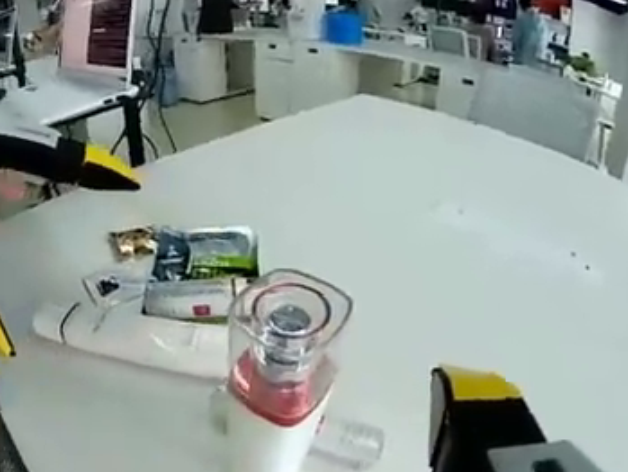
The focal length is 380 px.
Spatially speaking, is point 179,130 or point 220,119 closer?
point 179,130

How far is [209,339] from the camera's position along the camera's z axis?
0.977 feet

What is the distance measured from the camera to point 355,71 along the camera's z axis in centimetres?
275.2

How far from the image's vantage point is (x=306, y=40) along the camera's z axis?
256.7 cm

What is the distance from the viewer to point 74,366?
26.0cm

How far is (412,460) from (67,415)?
260mm

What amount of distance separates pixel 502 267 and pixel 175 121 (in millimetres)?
3062

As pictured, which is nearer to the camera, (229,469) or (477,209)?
(229,469)

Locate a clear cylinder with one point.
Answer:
(344,445)

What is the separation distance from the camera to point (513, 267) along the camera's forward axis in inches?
17.43

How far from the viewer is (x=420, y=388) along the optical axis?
0.294 meters

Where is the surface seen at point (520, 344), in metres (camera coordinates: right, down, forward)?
(0.218, 0.110, 0.336)

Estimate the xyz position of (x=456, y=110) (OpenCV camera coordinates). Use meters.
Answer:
(0.896, -0.716, 2.102)

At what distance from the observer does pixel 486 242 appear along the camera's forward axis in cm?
48.5

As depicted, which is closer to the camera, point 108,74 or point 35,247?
point 35,247

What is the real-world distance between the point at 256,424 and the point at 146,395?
0.515ft

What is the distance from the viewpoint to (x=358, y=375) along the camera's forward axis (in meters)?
0.300

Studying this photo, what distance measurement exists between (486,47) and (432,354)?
402.7cm

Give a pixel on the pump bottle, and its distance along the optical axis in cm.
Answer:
(274, 384), 13.8 cm
